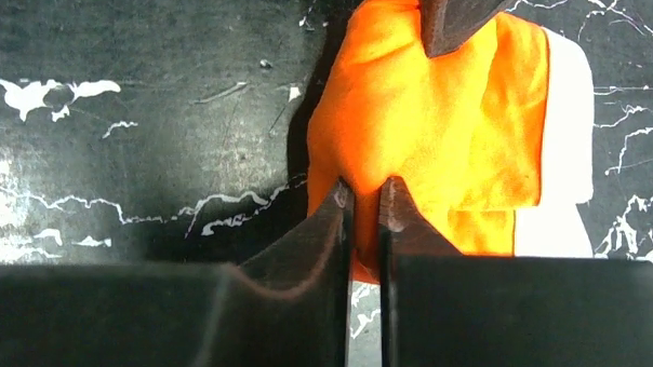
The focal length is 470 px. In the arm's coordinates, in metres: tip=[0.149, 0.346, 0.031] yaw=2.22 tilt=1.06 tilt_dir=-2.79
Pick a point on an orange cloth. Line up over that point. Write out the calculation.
Orange cloth: at (432, 121)
Spot straight below the gripper: (344, 186)
Gap right in the image: about 0.018 m
Gap up in the image: about 0.020 m
Image right, in the arm's axes = (cos(yaw), sin(yaw)) = (cos(2.22), sin(2.22)) = (-0.605, 0.797)
Image up, in the arm's axes = (-sin(yaw), cos(yaw)) = (-0.797, -0.605)
Move = gap right * image right + gap up * image up = 0.018 * (-0.605, 0.797) + 0.020 * (-0.797, -0.605) = (-0.027, 0.002) m
Goal = tip + move = (0.149, 0.346) + (-0.027, 0.002) = (0.122, 0.348) m
Length of the move = sqrt((-0.027)^2 + 0.002^2) = 0.027 m
Lined up already (within 0.02 m)? 0.027 >= 0.02, so no
